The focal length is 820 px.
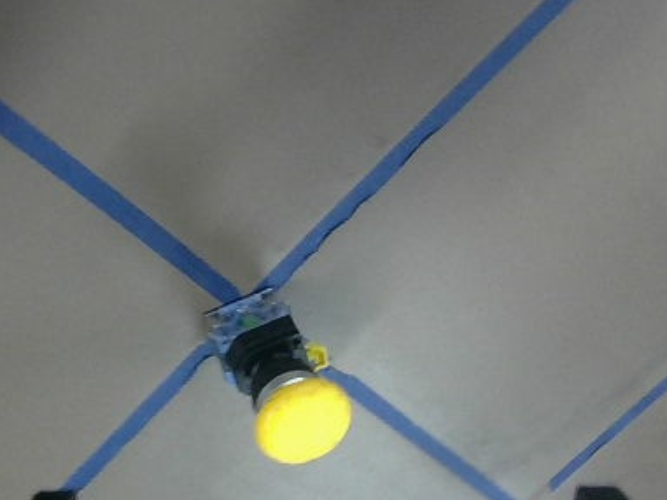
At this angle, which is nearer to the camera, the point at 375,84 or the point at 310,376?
the point at 310,376

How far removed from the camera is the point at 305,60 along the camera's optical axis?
0.319m

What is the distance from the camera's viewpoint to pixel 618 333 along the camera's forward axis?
1.476 ft

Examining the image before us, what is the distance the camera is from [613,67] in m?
0.371

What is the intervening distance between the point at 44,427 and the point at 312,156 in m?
0.167

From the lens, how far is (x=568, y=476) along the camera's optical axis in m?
0.492

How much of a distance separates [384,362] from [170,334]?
0.359 feet

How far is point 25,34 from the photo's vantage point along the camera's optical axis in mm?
278

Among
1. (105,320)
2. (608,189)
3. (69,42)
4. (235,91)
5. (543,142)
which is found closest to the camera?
(69,42)

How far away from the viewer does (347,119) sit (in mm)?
336

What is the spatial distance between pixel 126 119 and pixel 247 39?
0.054 m

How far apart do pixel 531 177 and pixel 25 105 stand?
0.221 m

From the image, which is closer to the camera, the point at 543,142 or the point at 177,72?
the point at 177,72

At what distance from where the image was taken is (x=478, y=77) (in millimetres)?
349

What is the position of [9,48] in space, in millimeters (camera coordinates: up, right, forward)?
(70, -111, 278)

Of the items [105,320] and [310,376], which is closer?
[310,376]

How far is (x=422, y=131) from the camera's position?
35.1 centimetres

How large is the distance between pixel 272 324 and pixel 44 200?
0.337ft

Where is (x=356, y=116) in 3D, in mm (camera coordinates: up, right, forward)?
(54, 9, 337)

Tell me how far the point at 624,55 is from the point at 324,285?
162mm

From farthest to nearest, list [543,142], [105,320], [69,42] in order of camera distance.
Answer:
[543,142]
[105,320]
[69,42]

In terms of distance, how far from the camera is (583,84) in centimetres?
36.9

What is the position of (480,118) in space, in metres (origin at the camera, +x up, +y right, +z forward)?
(0.056, 0.062, 0.358)
